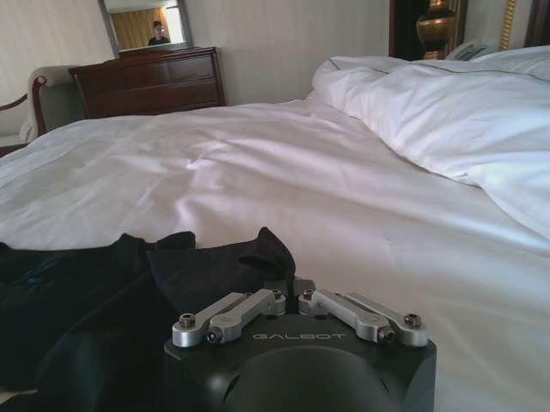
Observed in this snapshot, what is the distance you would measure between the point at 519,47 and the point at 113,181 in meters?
1.93

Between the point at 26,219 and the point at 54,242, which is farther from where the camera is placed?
the point at 26,219

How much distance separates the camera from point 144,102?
107.52 inches

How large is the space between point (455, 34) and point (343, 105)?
155.9 centimetres

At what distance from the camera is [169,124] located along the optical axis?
3.564 ft

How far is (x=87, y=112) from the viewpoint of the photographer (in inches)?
107.56

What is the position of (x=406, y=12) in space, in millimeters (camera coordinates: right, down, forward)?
(1161, -1689, 2868)

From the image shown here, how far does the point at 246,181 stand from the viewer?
0.53m

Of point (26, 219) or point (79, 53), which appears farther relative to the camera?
point (79, 53)

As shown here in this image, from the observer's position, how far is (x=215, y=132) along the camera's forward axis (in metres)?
0.88

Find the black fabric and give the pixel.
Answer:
(215,267)

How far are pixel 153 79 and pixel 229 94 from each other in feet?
2.53

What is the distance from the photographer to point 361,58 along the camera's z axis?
3.982ft

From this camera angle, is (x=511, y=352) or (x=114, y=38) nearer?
(x=511, y=352)

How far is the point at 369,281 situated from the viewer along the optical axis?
300mm

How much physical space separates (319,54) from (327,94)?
2325 mm

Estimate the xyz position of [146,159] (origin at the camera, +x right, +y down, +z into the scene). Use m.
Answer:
(-0.274, -0.108, 0.735)

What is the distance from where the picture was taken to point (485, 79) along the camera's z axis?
17.01 inches
